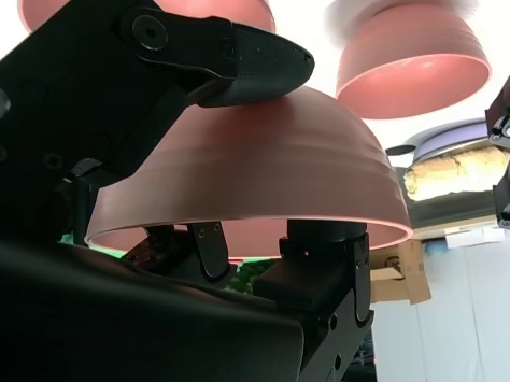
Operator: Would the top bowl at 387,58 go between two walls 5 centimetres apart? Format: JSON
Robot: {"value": false}
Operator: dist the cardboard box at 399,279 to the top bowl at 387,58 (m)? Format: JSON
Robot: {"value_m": 1.844}
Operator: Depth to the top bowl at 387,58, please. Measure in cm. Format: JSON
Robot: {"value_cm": 28.5}
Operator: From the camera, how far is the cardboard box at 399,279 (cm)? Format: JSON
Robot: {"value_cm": 204.2}
